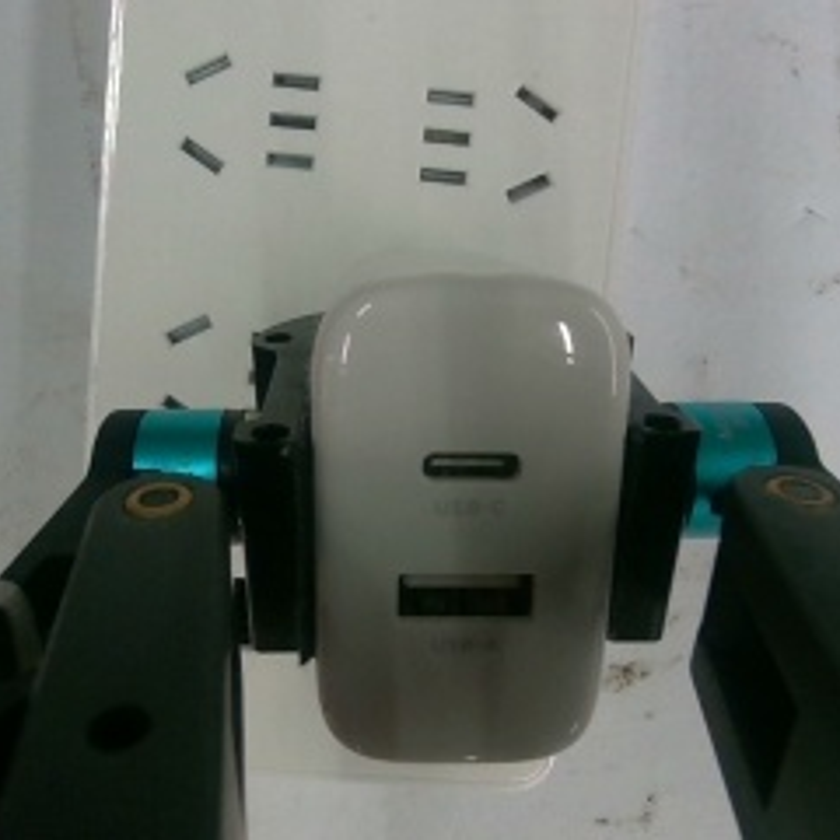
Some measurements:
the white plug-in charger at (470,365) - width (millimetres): 34
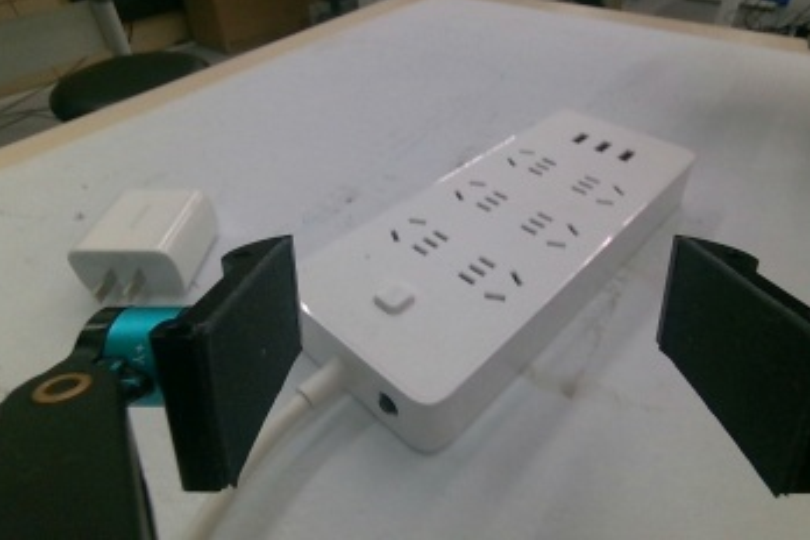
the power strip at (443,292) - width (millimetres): 89
